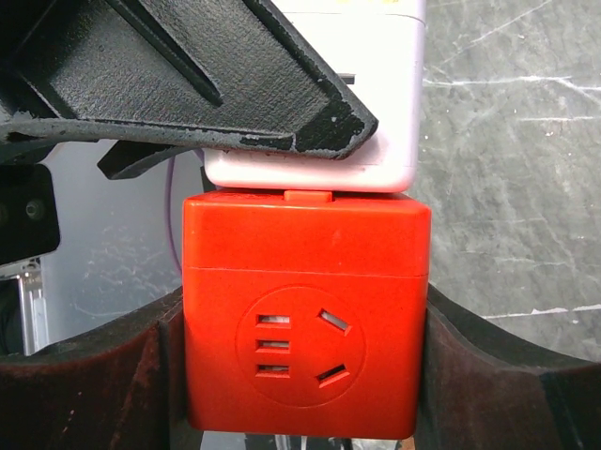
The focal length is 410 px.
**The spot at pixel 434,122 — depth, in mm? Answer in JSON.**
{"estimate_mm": 326}

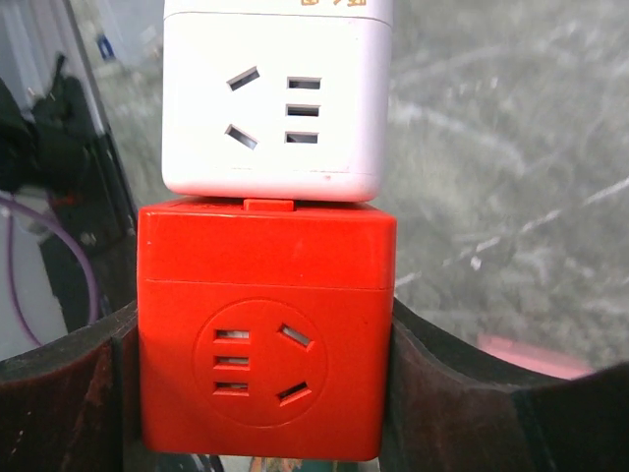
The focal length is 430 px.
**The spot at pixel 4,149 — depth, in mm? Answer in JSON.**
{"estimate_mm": 320}

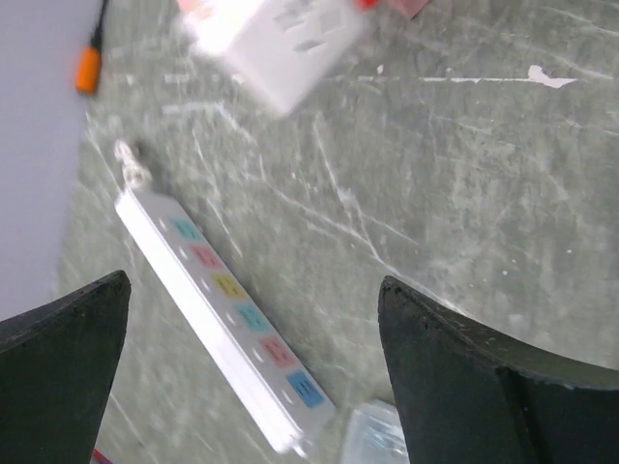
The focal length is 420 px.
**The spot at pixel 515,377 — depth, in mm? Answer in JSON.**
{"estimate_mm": 70}

